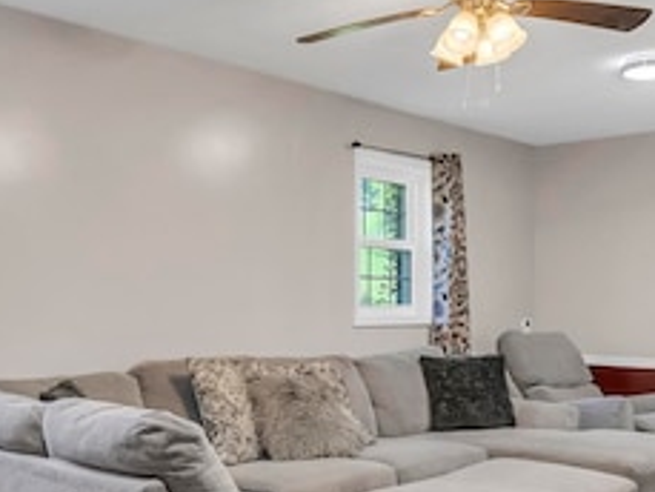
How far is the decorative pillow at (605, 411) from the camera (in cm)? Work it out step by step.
Opposite edges: (577, 413), (634, 413)
Actual size ≈ 32.3 cm
Size in pixels = 634 − 577 = 57 px
Focal length ≈ 880 px
Distance = focal length × actual size / size in pixels = 880 × 32.3 / 57 = 498.7 cm
